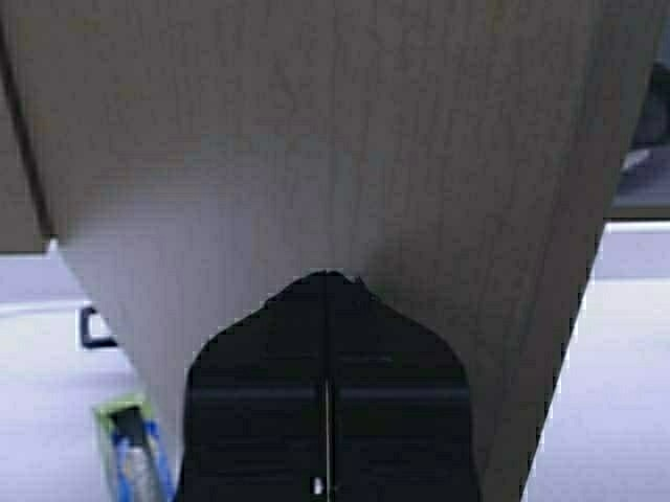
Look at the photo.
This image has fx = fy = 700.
<question>The spot at (661, 305) is less than 2 meters from camera, true?
A) Yes B) No</question>
<answer>A</answer>
<question>In this image, is the spot at (32, 394) over 1 meter away from the camera?
A) Yes B) No</question>
<answer>B</answer>
<question>Tell me the distance between the spot at (646, 432) and the spot at (32, 394).
A) 1.120 meters B) 0.752 meters C) 2.482 meters D) 1.667 meters</question>
<answer>B</answer>
<question>Quick one: depth of the spot at (18, 462)?
A) 0.784 meters B) 1.342 meters</question>
<answer>A</answer>
